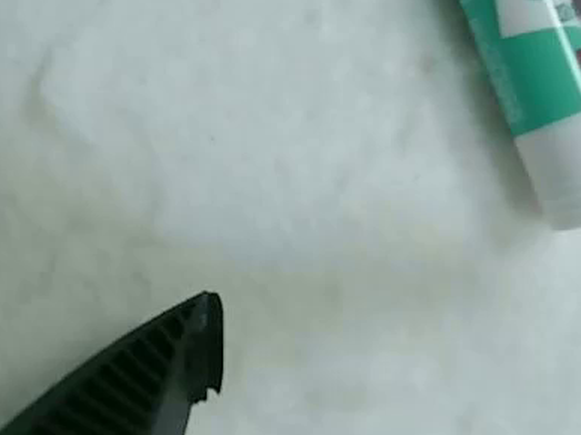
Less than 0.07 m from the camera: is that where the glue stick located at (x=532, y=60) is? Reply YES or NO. NO
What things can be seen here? A green and white tube, a black gripper finger, a pale surface
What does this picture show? It shows a pale, faintly mottled surface with a green and white tube at the upper right and a black ribbed gripper finger at the lower left.
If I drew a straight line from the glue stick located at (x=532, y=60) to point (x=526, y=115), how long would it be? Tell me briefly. Around 0.012 m.
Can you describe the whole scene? The camera looks at a whitish surface with faint, blurry markings, most of which is empty. A green and white tube with a white end is partly cut off by the right edge near the top. A dark, ribbed gripper finger reaches in from the bottom left corner.
